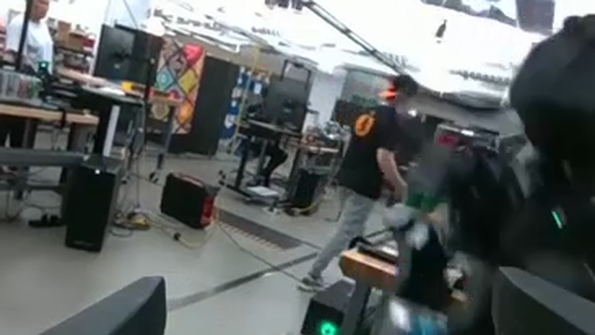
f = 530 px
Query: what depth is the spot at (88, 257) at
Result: From the lens, the spot at (88, 257) is about 3380 millimetres away.
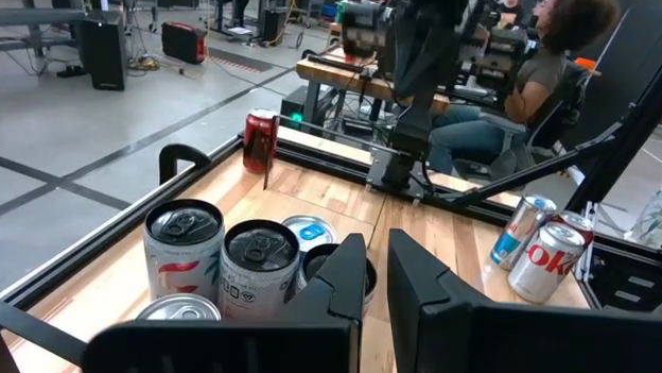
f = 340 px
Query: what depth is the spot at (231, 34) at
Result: From the lens, the spot at (231, 34) is about 5331 millimetres away.
